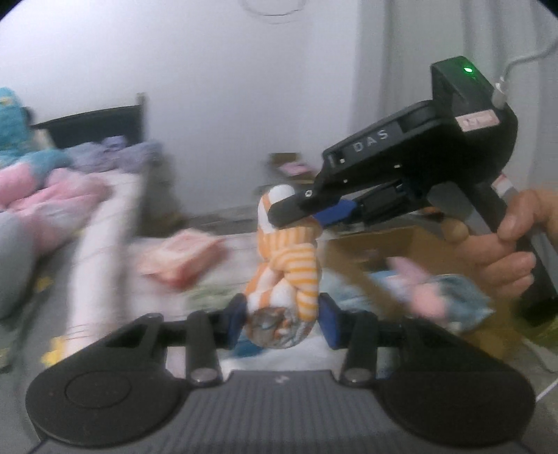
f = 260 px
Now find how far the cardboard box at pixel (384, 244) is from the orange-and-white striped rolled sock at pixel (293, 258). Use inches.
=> 17.5in
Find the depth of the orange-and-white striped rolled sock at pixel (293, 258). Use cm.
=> 15.2cm
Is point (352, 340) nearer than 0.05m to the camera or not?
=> no
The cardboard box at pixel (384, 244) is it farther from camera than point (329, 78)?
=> no
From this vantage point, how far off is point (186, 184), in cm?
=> 187.3cm
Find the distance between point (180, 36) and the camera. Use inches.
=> 54.8in
